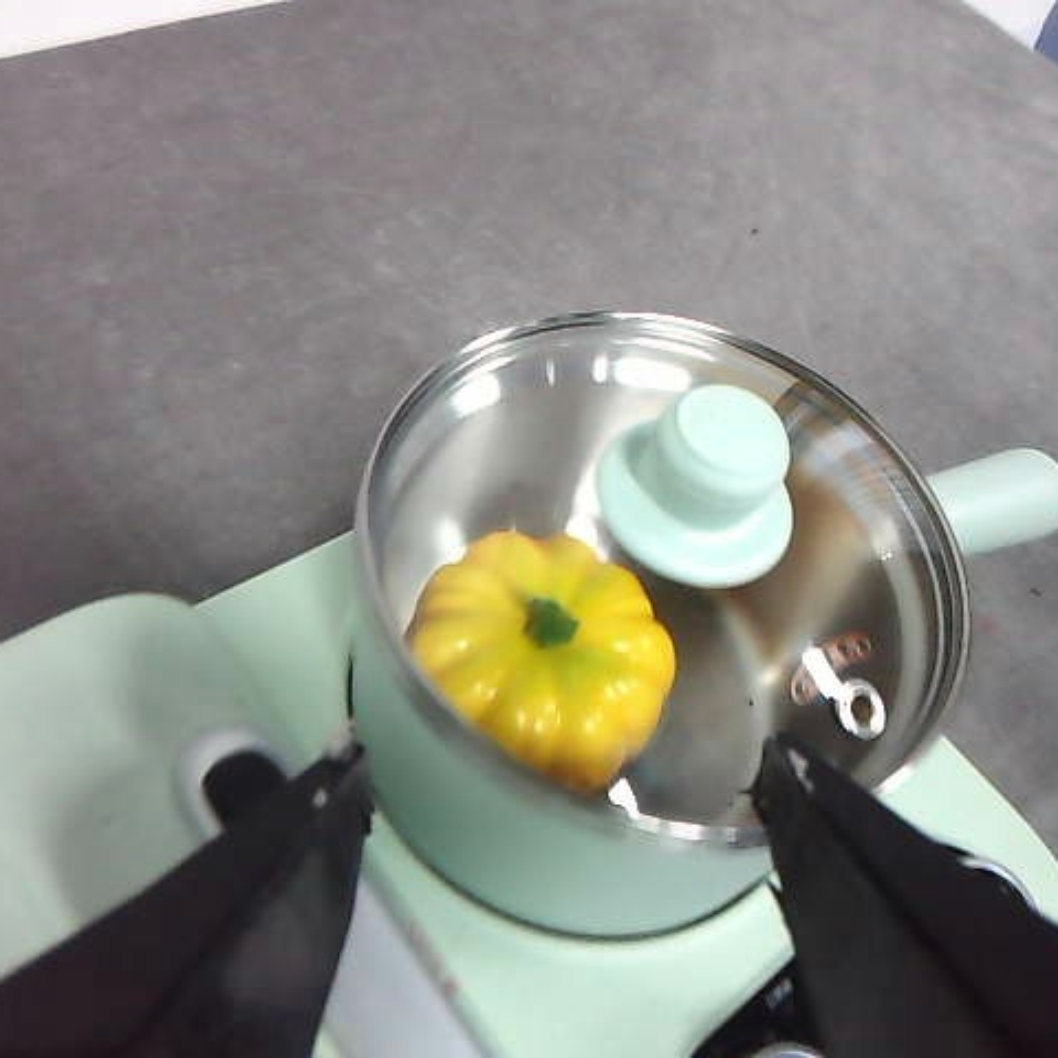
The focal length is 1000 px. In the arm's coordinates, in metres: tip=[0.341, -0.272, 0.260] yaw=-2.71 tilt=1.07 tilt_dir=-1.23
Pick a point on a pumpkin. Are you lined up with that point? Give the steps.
Pumpkin: at (545, 657)
Going straight down, the gripper lands at: (480, 1035)
Error right in the image ≈ 0.013 m
Error up in the image ≈ 0.094 m
Image right, in the arm's axes = (cos(yaw), sin(yaw)) = (cos(-2.71), sin(-2.71)) = (-0.908, -0.418)
Image up, in the arm's axes = (-sin(yaw), cos(yaw)) = (0.418, -0.908)
Move = error right * image right + error up * image up = 0.013 * (-0.908, -0.418) + 0.094 * (0.418, -0.908) = (0.027, -0.091) m
Goal = tip + move = (0.341, -0.272) + (0.027, -0.091) = (0.368, -0.363) m
Length of the move = sqrt(0.027^2 + (-0.091)^2) = 0.095 m
Lined up (within 0.02 m)? 0.095 >= 0.02, so no
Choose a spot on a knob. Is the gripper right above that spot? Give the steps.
Knob: at (699, 483)
Going straight down, the gripper lands at: (480, 1035)
Error right in the image ≈ 0.037 m
Error up in the image ≈ 0.095 m
Image right, in the arm's axes = (cos(yaw), sin(yaw)) = (cos(-2.71), sin(-2.71)) = (-0.908, -0.418)
Image up, in the arm's axes = (-sin(yaw), cos(yaw)) = (0.418, -0.908)
Move = error right * image right + error up * image up = 0.037 * (-0.908, -0.418) + 0.095 * (0.418, -0.908) = (0.006, -0.102) m
Goal = tip + move = (0.341, -0.272) + (0.006, -0.102) = (0.347, -0.374) m
Length of the move = sqrt(0.006^2 + (-0.102)^2) = 0.102 m
Lined up (within 0.02 m)? 0.102 >= 0.02, so no
